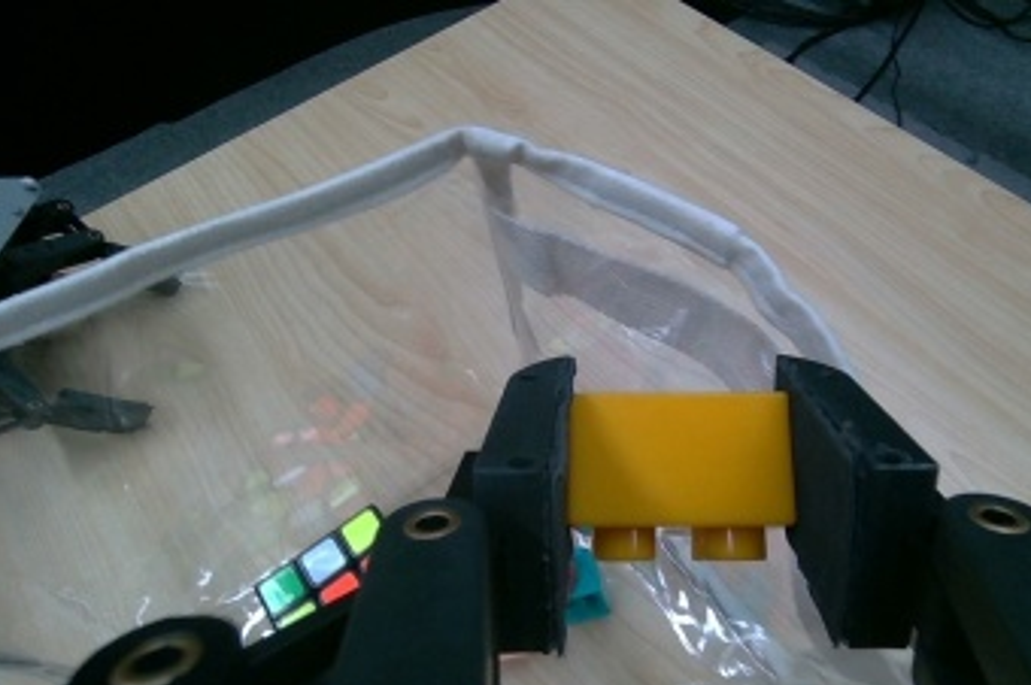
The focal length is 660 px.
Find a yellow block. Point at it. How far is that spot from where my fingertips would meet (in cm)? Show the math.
Where the fingertips would meet: at (669, 414), depth ≈ 11.2 cm
Yellow block: at (677, 456), depth ≈ 9.5 cm
Ahead = object depth - fingertip depth = 9.5 - 11.2 = -1.7 cm
Right of the fingertips ≈ 0.0 cm
Down from the fingertips ≈ 0.5 cm
Straight-line distance = √(ahead² + right² + down²) = √((-1.7)² + 0.0² + 0.5²) = 1.8 cm
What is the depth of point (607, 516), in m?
0.092
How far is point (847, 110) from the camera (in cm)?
47.1
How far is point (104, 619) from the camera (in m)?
0.311
